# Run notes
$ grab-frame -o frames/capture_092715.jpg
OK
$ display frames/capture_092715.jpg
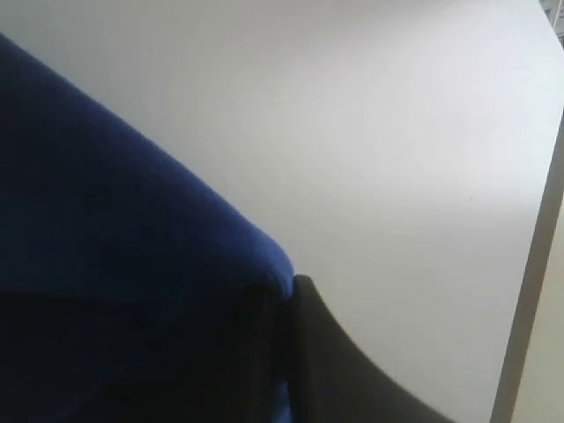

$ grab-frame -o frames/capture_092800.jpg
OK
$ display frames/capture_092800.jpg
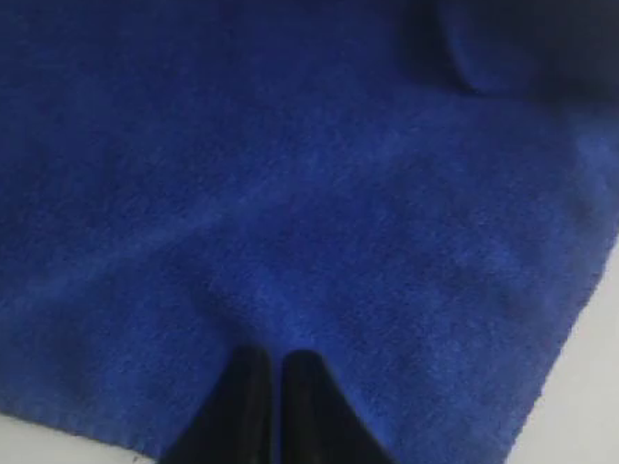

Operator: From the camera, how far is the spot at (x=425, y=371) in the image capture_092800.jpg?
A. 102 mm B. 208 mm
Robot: B
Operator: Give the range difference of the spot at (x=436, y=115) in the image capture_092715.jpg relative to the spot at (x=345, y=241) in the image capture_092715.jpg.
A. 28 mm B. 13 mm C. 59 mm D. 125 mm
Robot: C
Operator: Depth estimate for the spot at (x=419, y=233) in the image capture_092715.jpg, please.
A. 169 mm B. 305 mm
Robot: B
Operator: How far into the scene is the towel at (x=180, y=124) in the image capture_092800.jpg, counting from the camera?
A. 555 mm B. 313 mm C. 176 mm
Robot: C
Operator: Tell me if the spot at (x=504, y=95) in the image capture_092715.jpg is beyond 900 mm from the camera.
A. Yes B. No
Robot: B
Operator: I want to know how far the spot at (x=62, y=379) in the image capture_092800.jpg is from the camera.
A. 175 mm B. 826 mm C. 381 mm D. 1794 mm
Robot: A
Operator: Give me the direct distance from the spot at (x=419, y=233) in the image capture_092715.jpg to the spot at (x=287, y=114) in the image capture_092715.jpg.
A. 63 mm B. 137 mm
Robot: B
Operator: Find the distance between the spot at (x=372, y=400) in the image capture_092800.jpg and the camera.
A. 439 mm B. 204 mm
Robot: B
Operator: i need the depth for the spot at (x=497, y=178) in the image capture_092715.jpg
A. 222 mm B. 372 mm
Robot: B
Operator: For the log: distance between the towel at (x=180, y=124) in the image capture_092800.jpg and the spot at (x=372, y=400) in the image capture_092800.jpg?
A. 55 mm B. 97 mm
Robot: B
